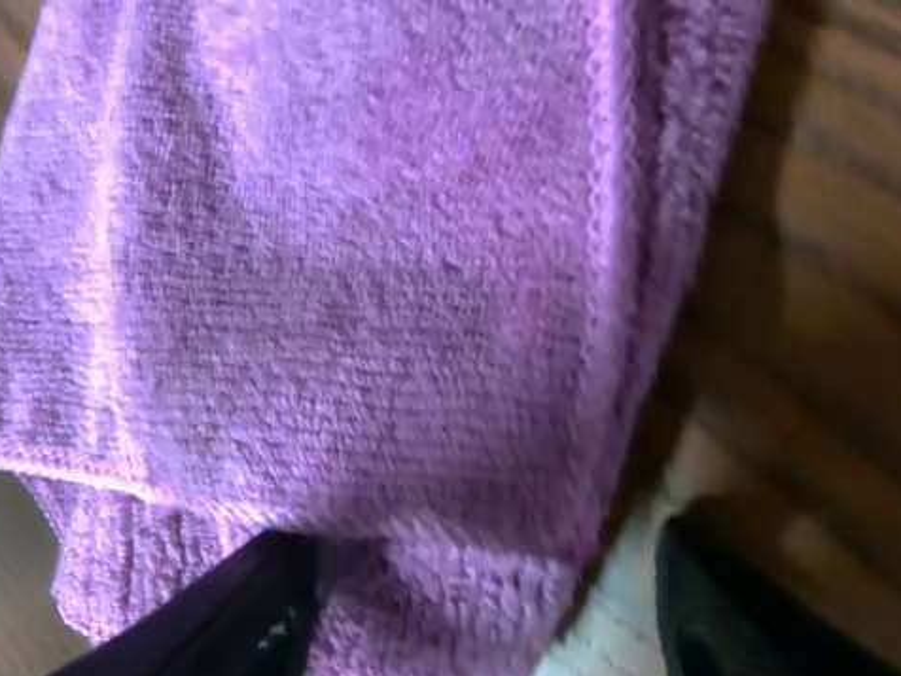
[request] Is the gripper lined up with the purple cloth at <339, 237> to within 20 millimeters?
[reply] No.
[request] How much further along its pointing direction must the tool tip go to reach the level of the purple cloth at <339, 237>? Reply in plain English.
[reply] Along the tool axis, the purple cloth at <339, 237> sits beyond the tool tip by 12 millimeters.
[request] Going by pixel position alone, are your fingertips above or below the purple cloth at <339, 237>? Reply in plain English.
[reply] In the picture, the fingertips are below the purple cloth at <339, 237>.
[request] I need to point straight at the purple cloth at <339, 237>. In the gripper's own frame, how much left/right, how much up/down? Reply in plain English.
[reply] To line the gripper up with the purple cloth at <339, 237> in its own frame, it should move 20 millimeters to the left and 48 millimeters up.
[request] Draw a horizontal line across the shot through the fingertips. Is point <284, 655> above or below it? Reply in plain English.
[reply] In the shot, point <284, 655> is below the fingertips.
